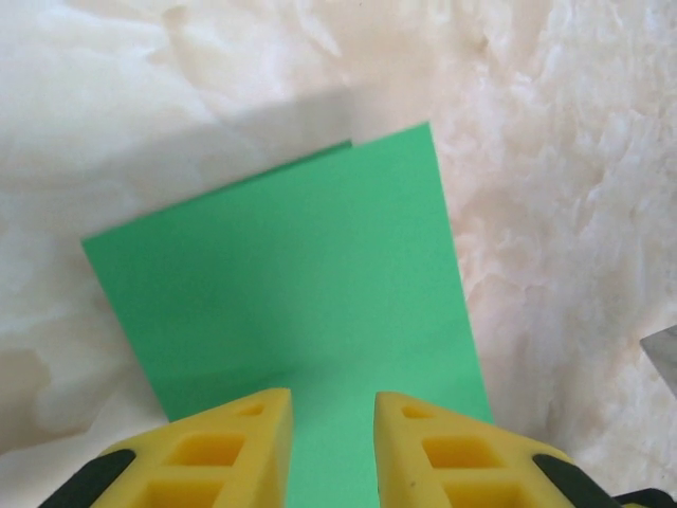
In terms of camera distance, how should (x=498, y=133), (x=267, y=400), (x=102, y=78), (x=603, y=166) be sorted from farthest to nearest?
(x=603, y=166) → (x=498, y=133) → (x=102, y=78) → (x=267, y=400)

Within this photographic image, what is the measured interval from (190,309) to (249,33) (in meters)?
0.085

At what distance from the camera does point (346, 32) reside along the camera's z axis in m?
0.145

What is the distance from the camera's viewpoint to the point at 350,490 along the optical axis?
0.124 metres

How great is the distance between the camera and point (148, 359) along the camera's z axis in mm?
99

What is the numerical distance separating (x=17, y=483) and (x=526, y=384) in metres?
0.201

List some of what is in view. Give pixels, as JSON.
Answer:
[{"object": "sheet", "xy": [296, 275]}]

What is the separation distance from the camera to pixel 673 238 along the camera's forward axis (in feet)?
1.010

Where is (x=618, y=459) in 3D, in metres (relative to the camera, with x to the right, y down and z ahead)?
(0.180, 0.127, 0.258)

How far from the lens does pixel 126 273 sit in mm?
94

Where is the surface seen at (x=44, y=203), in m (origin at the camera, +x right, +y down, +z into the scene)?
(-0.068, -0.013, 0.097)

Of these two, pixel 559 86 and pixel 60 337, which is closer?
pixel 60 337

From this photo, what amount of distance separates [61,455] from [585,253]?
25.5 centimetres

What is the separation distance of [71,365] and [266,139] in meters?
0.081

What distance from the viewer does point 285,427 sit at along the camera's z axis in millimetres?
81

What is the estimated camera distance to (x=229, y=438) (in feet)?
0.230

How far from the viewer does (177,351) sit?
100 mm

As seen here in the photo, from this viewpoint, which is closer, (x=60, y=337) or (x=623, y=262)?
(x=60, y=337)
